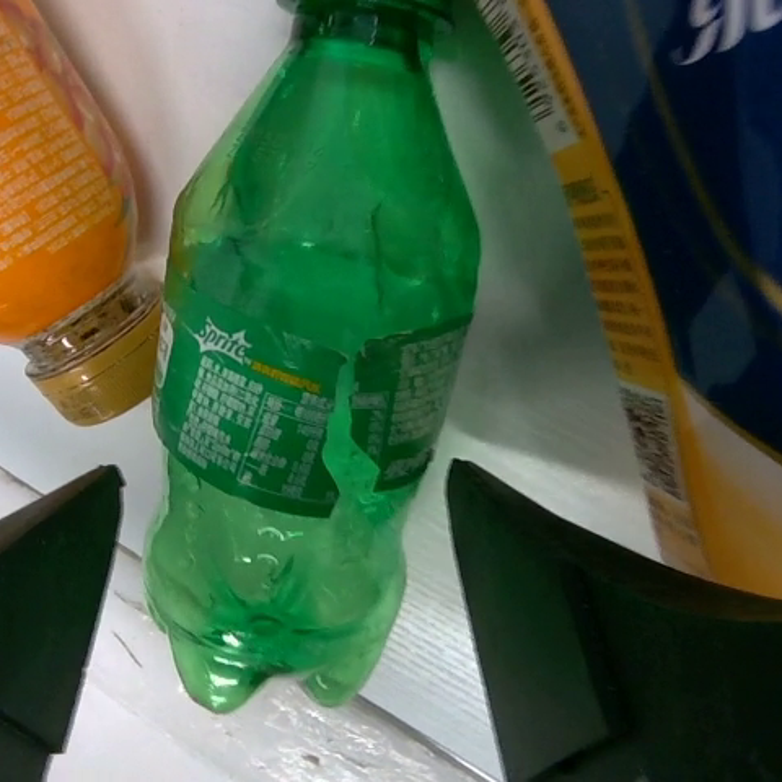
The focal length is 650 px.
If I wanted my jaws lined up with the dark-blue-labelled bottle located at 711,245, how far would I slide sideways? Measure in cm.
My estimate is 5.6 centimeters to the right.

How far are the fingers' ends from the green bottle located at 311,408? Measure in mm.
About 36 millimeters.

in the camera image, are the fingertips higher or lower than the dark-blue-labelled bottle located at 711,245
The fingertips are lower in the camera image.

